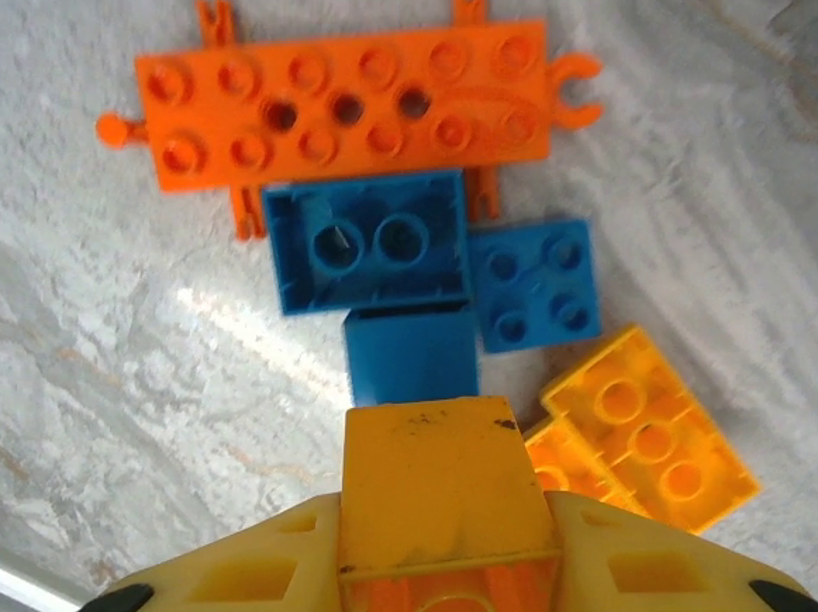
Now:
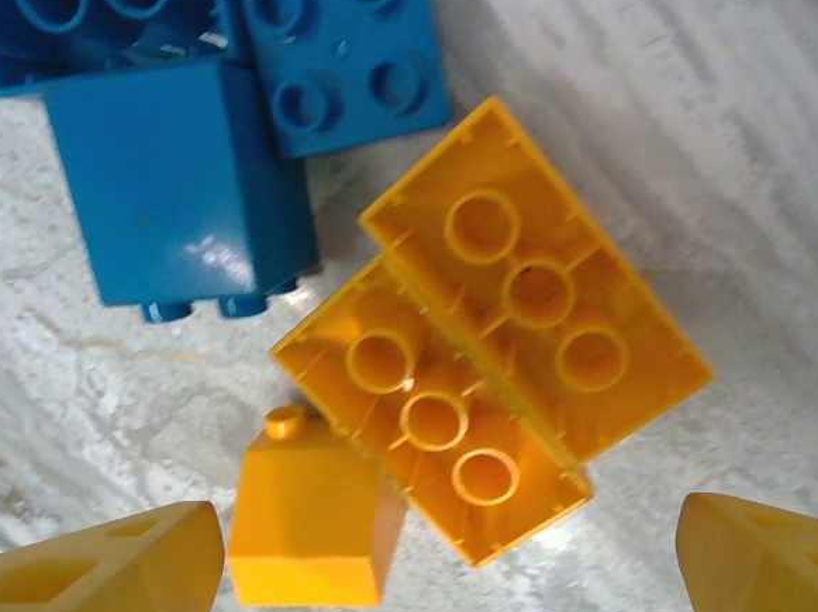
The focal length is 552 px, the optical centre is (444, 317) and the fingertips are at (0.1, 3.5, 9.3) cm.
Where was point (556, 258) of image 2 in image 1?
[664, 417]
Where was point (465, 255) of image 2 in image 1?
[607, 418]
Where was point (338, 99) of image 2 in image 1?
[529, 320]
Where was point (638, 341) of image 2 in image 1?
[712, 468]
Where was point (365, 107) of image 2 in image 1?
[547, 326]
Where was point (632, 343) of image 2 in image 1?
[709, 469]
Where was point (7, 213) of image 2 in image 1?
[217, 373]
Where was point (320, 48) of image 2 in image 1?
[520, 289]
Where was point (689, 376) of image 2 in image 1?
[744, 489]
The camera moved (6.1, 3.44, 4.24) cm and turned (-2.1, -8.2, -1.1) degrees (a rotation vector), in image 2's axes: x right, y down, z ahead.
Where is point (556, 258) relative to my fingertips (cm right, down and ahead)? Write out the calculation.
Same point in image 1: (664, 417)
Lens distortion: small
Without the rotation = (664, 417) rotated by (2.1, 8.2, 1.1) degrees = (758, 408)
Disparity in x = 758 - 556 = 202 px
Pixels from centre = 758 - 444 = 314 px
Depth = (focal length * move right - pixels from centre * move ahead) / disparity = (552 * 6.1 - 314 * 4.24) / 202 = (3367.2 - 1331.36) / 202 = 2035.84 / 202 = 10.1 cm
Right of the camera = (x - centre x) * depth / focal length = (556 - 444) * 10.1 / 552 = 2.0 cm
Down from the camera = (y - centre y) * depth / focal length = (258 - 317) * 10.1 / 552 = -1.1 cm
Offset = (right, down, depth) - fingertips = (2.0, -1.1, 10.1) - (0.1, 3.5, 9.3) = (1.9, -4.6, 0.8) cm
Between the fingers? no
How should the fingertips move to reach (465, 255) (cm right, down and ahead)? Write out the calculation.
Same point in image 1: (607, 418)
Lens distortion: small
Without the rotation = (607, 418) rotated by (2.1, 8.2, 1.1) degrees = (694, 406)
Disparity in x = 694 - 465 = 229 px
Pixels from centre = 694 - 444 = 250 px
Depth = (focal length * move right - pixels from centre * move ahead) / disparity = (552 * 6.1 - 250 * 4.24) / 229 = (3367.2 - 1060) / 229 = 2307.2 / 229 = 10.1 cm
Right of the camera = (x - centre x) * depth / focal length = (465 - 444) * 10.1 / 552 = 0.4 cm
Down from the camera = (y - centre y) * depth / focal length = (255 - 317) * 10.1 / 552 = -1.1 cm
Offset = (right, down, depth) - fingertips = (0.4, -1.1, 10.1) - (0.1, 3.5, 9.3) = (0.3, -4.6, 0.8) cm
Between the fingers? no
